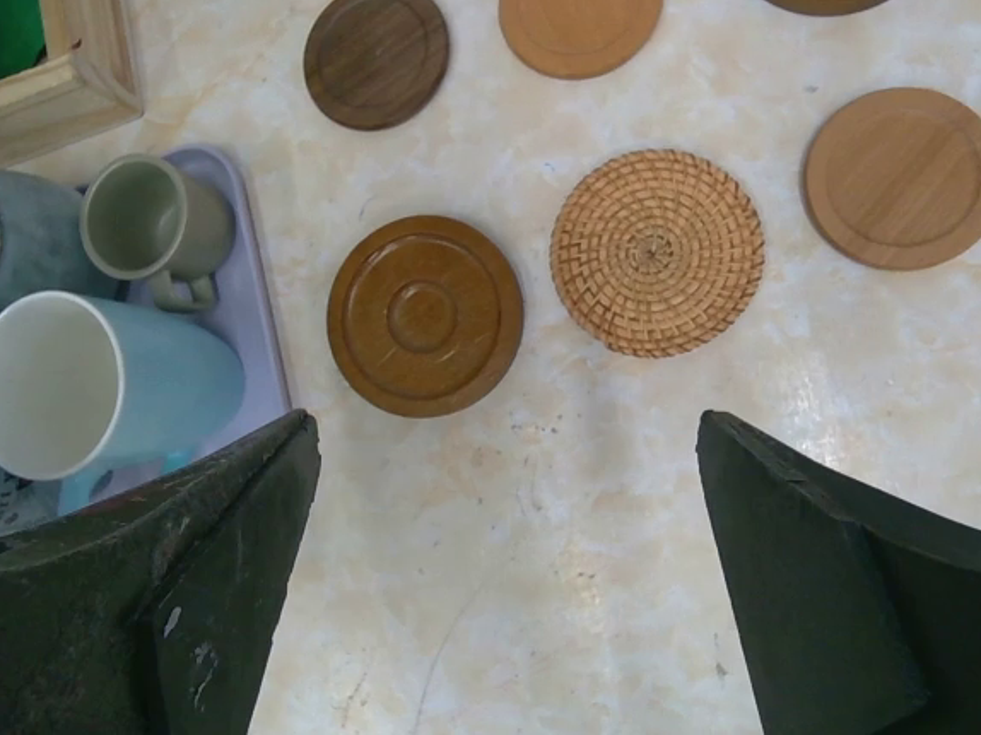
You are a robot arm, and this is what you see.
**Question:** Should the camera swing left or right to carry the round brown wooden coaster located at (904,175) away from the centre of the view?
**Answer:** Left.

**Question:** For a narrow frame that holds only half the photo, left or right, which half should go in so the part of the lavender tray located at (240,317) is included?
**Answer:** Left.

